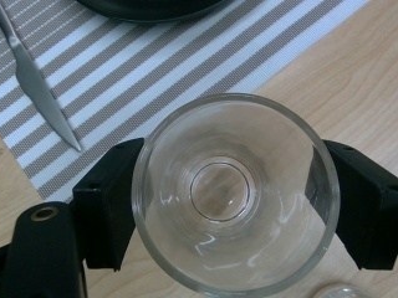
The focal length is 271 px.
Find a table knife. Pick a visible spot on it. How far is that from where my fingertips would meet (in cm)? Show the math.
Where the fingertips would meet: at (228, 167), depth ≈ 11.4 cm
Table knife: at (35, 77), depth ≈ 24.0 cm
Forward = object depth − fingertip depth = 24.0 − 11.4 = 12.6 cm
Right of the fingertips ≈ -16.1 cm
Down from the fingertips ≈ -7.2 cm
Total distance = √(forward² + right² + down²) = √(12.6² + (-16.1)² + (-7.2)²) = 21.7 cm
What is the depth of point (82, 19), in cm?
25.0
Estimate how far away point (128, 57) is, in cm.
24.1
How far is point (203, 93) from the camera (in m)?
0.232
